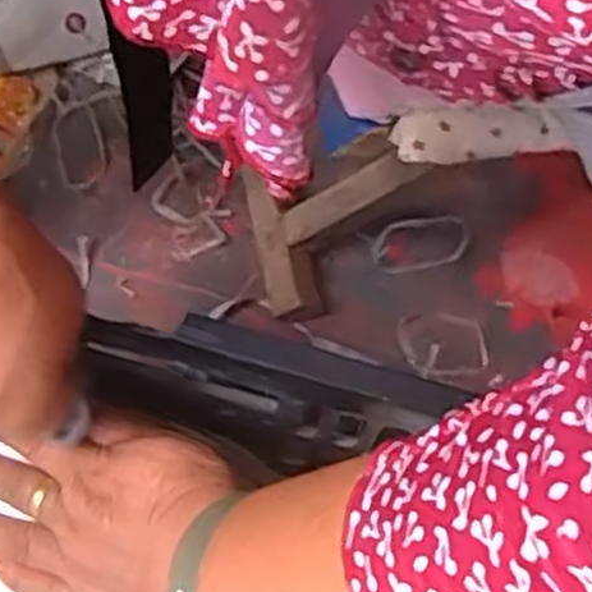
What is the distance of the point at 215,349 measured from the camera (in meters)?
0.385

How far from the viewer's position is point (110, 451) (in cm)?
38.7

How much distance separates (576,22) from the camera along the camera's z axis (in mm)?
209

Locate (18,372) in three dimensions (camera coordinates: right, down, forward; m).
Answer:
(-0.094, 0.026, 0.314)

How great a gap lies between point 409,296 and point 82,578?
0.374 metres

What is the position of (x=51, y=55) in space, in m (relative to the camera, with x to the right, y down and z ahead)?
(-0.186, -0.180, 0.728)

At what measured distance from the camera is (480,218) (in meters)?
0.720

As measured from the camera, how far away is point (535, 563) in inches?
8.10

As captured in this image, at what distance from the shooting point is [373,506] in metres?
0.264

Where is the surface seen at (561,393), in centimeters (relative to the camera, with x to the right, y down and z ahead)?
(5.9, 2.2, 21.7)

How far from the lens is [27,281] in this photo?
0.307 meters

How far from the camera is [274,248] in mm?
667

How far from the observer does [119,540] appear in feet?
1.200

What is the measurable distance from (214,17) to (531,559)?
0.165 metres

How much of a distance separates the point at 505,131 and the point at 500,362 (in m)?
0.257
